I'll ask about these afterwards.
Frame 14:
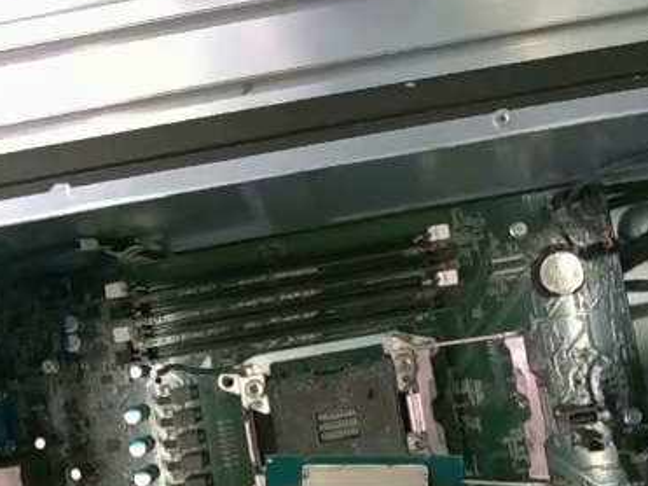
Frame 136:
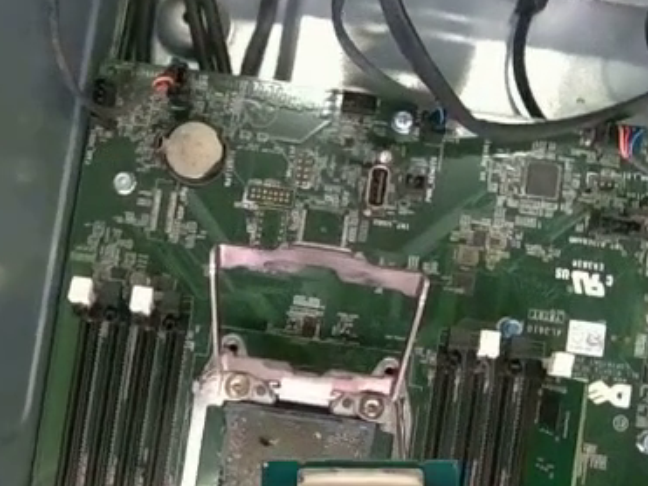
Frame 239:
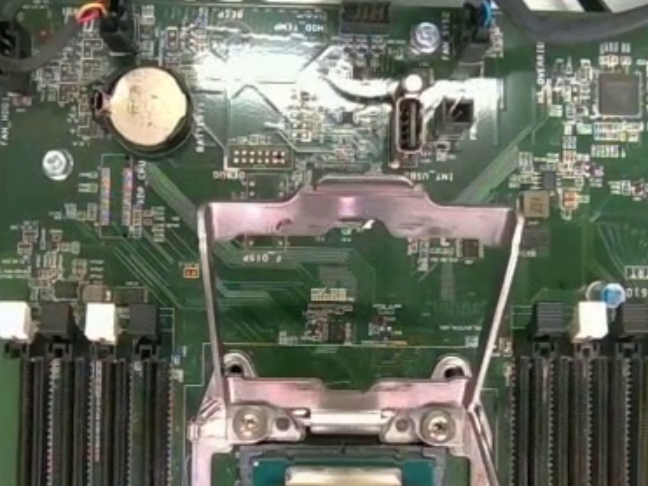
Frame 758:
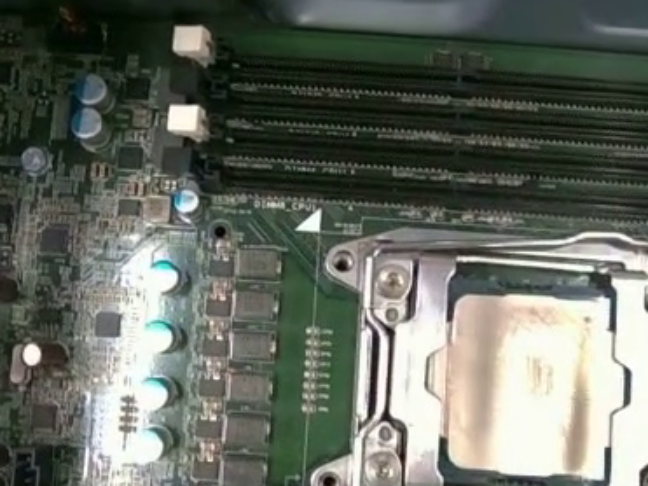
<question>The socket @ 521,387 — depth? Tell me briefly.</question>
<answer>0.167 m, roughly.</answer>
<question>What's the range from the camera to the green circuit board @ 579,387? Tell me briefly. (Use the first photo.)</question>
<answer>Estimated at 0.316 m.</answer>
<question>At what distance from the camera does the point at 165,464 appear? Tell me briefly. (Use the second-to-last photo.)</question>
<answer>Roughly 0.170 m from the viewpoint.</answer>
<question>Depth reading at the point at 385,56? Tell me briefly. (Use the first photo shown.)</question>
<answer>0.367 m.</answer>
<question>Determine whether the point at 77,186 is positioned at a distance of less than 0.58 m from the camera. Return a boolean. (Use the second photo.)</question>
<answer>true</answer>
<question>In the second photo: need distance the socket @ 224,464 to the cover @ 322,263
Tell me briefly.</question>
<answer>Approximately 0.076 m.</answer>
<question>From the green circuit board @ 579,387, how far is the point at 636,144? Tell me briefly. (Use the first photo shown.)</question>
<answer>Just about 0.114 m.</answer>
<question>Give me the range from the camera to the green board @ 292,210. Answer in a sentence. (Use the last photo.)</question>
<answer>It's about 0.181 m away.</answer>
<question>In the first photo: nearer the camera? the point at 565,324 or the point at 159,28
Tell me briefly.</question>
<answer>The point at 565,324, by the look of it.</answer>
